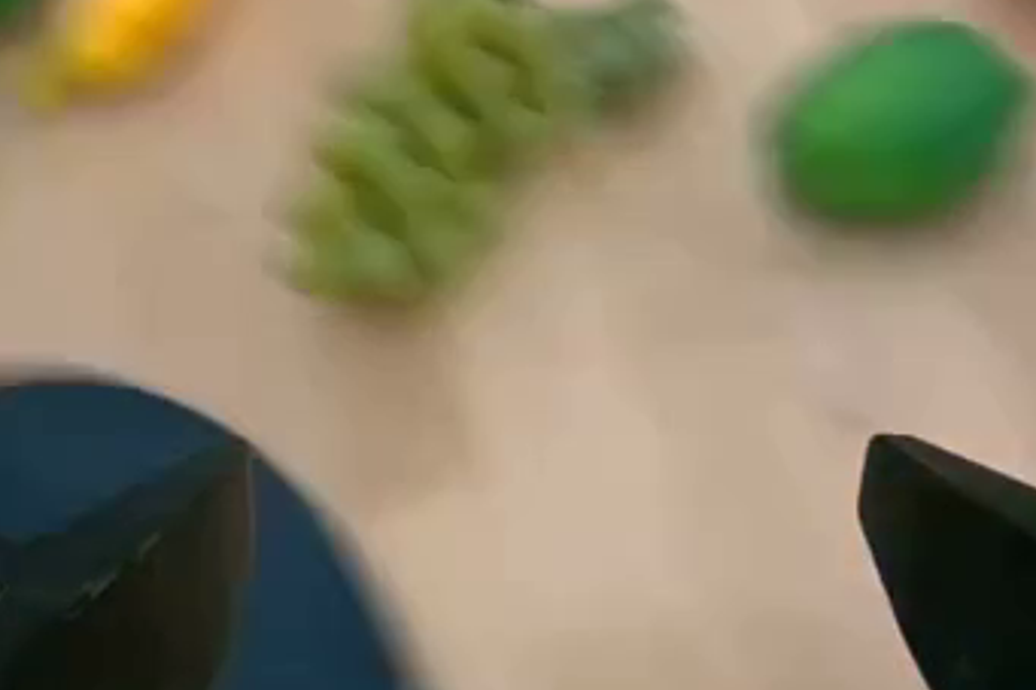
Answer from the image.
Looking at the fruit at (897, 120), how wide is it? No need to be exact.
63 mm.
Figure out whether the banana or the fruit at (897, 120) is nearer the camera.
The fruit.
